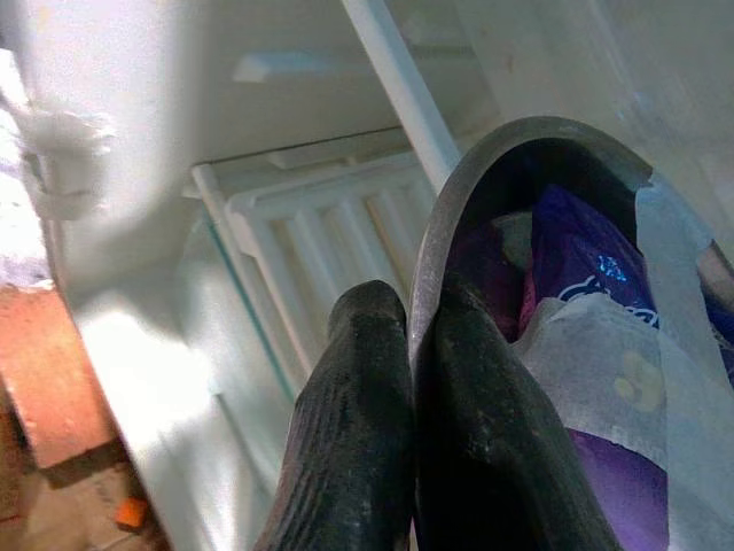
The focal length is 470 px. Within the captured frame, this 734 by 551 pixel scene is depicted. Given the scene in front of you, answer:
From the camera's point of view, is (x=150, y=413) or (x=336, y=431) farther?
(x=150, y=413)

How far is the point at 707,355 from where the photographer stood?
124 mm

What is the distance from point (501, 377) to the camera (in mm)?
64

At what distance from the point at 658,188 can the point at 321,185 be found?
185 mm

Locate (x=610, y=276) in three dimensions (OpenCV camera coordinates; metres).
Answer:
(0.069, 0.002, 0.128)

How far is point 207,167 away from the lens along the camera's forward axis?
0.788 feet

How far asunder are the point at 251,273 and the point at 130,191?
0.243ft

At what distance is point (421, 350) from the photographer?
0.245 ft

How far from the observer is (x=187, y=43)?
15.6 cm

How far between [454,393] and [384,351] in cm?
1.1

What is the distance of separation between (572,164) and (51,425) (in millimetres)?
582

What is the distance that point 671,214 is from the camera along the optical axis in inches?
6.13

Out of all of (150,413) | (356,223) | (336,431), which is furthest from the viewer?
(150,413)

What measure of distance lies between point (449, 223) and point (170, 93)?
0.140m

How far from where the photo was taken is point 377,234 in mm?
300

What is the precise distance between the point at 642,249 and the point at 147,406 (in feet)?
1.385

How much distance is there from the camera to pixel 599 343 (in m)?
0.110

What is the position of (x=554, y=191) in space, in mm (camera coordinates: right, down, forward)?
(58, -24, 139)

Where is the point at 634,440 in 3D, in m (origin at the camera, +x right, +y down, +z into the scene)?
(0.058, 0.037, 0.099)

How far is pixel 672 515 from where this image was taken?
9.3cm

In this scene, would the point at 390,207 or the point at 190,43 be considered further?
the point at 390,207

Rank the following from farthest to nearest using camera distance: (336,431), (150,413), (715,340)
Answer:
(150,413), (715,340), (336,431)

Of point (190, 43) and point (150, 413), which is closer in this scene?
point (190, 43)
